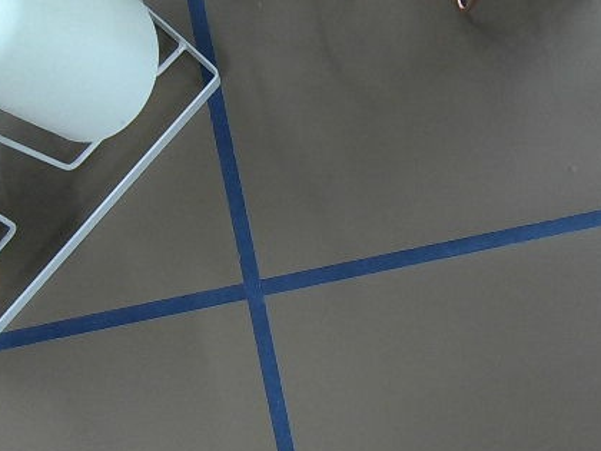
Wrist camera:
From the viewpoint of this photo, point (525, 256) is 409 millimeters away.
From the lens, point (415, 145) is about 416 millimeters away.
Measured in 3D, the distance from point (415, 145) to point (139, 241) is 180 millimeters.
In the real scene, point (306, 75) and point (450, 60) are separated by 90 millimeters, point to point.
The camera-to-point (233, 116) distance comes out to 418 millimeters.
